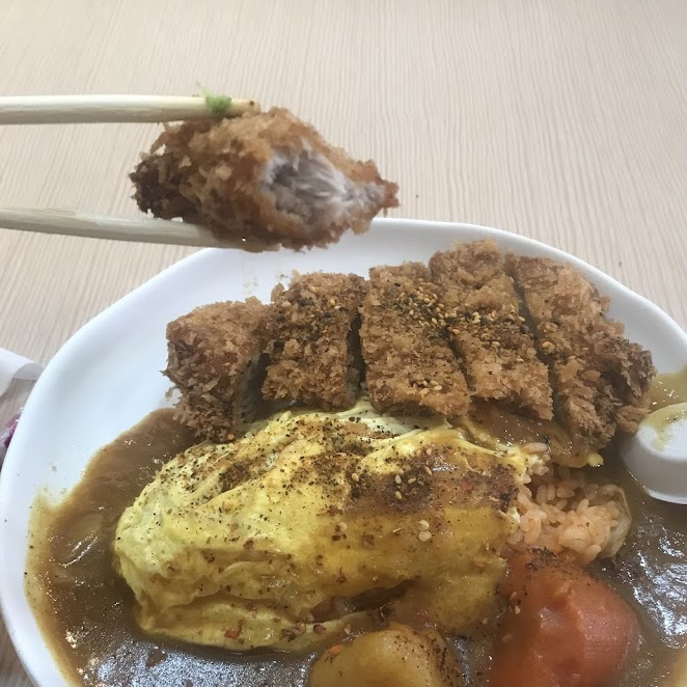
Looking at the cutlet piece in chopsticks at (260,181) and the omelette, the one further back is the omelette.
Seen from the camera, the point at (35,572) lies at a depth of 14 inches.
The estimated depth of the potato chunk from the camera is 12 inches.
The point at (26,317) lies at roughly 18 inches from the camera.
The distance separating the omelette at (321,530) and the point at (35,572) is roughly 4 inches.
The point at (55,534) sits 14 inches from the camera.
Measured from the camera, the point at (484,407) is 15 inches away.
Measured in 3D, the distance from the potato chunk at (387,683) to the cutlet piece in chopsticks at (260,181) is 6 inches.
